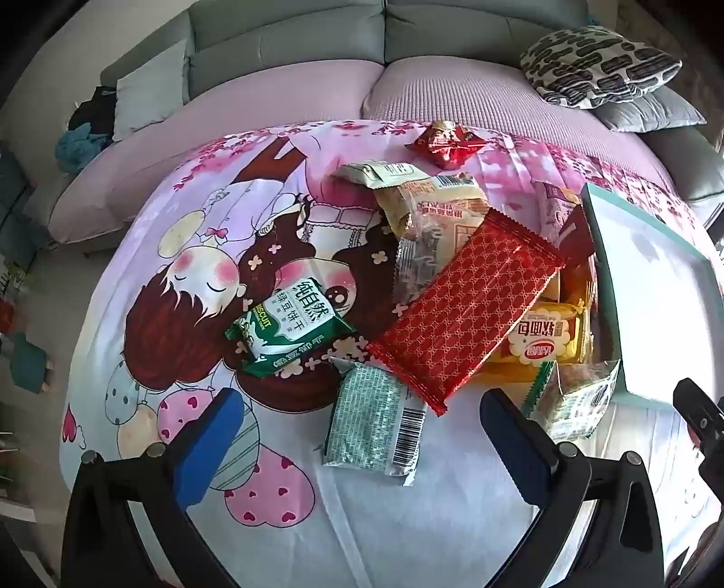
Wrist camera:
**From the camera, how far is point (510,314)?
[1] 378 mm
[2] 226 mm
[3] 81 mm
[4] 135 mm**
4

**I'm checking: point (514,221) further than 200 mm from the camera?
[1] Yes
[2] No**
2

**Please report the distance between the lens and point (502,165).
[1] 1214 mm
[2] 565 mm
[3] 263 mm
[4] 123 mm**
3

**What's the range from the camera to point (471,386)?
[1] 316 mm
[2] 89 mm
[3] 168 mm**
3

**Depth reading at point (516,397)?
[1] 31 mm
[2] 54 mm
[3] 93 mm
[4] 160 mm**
4

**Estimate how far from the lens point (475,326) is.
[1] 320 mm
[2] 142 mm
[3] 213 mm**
2

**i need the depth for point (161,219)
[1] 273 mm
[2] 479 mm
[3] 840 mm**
1

